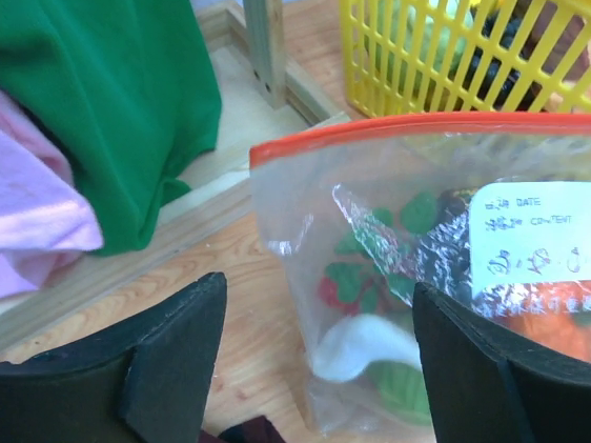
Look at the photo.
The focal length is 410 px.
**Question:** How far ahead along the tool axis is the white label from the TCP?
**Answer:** 57 mm.

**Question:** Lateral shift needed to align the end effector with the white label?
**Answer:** Right: 111 mm.

